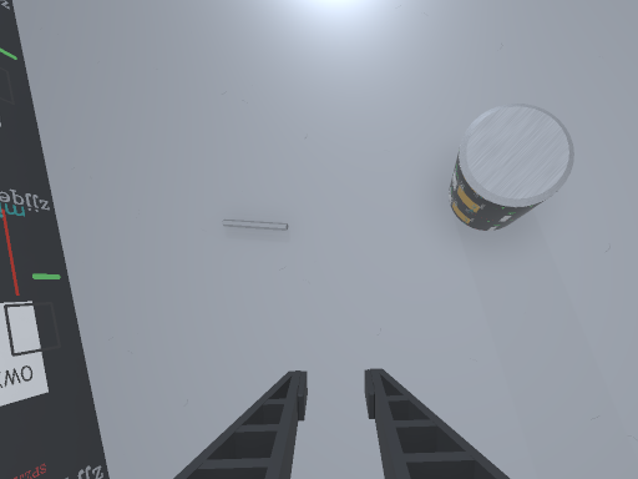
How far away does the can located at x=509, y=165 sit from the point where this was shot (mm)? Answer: Looks like 219 mm.
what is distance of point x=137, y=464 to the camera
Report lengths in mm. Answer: Roughly 404 mm from the viewpoint.
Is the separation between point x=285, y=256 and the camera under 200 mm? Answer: No.
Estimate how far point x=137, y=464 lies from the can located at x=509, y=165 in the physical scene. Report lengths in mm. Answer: Best guess: 443 mm.
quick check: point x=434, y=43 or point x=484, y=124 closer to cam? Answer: It looks like point x=484, y=124 is nearer.
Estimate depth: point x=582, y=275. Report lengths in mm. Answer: Maybe 307 mm.
